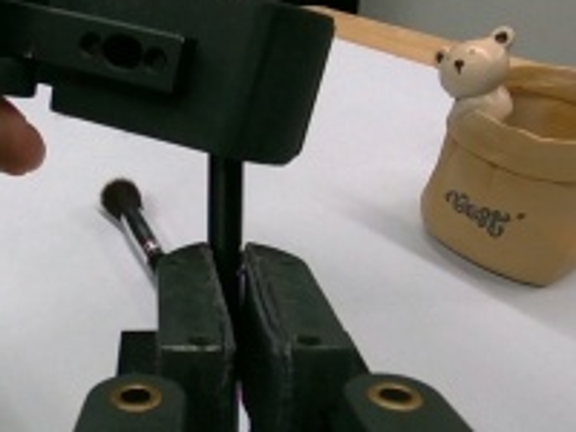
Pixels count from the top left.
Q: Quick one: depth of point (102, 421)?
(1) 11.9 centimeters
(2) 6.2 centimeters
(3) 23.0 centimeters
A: 2
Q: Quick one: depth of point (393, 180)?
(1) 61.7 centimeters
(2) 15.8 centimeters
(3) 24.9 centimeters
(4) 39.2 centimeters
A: 4
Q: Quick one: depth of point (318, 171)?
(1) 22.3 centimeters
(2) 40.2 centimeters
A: 2
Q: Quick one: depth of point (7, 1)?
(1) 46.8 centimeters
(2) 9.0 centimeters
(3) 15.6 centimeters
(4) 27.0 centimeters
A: 2
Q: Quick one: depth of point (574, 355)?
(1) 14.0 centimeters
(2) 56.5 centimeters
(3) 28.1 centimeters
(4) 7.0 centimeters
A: 3
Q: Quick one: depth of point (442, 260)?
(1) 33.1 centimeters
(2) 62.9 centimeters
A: 1
